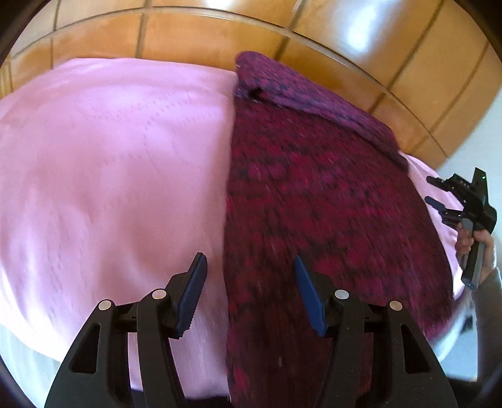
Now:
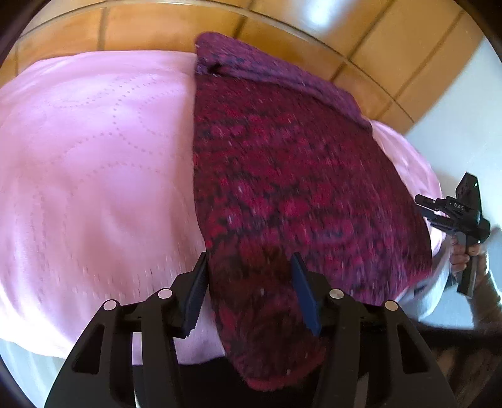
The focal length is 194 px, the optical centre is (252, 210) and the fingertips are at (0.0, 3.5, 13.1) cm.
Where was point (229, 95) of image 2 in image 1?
[270, 127]
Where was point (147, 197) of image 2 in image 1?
[172, 238]
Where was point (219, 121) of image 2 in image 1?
[257, 159]
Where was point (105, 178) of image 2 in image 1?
[129, 208]
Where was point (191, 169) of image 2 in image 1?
[222, 214]
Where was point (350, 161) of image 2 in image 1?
[388, 208]
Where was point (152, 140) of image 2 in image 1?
[183, 171]
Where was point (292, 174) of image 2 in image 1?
[330, 227]
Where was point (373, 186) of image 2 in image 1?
[407, 237]
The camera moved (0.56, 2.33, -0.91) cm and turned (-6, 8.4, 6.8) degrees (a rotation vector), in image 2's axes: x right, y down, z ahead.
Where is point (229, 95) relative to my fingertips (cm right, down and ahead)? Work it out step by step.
In image 1: (270, 127)
Lens distortion: too large to triangulate
Estimated depth: about 22.0 cm
Right of the camera: about -2.9 cm
Down from the camera: about -14.9 cm
From the fingertips = (right, down, depth) - fingertips = (-2.9, -14.9, 22.0) - (0.0, 3.5, 13.1) = (-2.9, -18.4, 8.9) cm
Is that point where the fingertips would close? no
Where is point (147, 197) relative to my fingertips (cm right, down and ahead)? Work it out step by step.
In image 1: (172, 238)
Lens distortion: too large to triangulate
Estimated depth: about 12.5 cm
Right of the camera: about -7.5 cm
Down from the camera: about -0.9 cm
From the fingertips = (right, down, depth) - fingertips = (-7.5, -0.9, 12.5) - (0.0, 3.5, 13.1) = (-7.5, -4.4, -0.6) cm
Is that point where the fingertips would close? no
